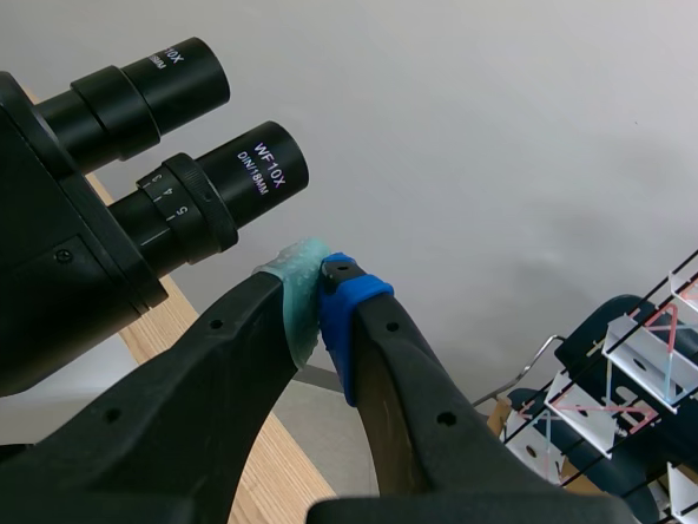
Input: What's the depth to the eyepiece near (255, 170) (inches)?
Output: about 6.2 in
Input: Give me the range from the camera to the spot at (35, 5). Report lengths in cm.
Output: about 93.9 cm
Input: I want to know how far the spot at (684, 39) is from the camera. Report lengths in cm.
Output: about 83.3 cm
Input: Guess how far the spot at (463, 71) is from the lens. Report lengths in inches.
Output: about 36.0 in
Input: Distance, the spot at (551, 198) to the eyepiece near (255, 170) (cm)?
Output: about 103.5 cm
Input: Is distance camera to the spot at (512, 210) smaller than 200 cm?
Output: yes
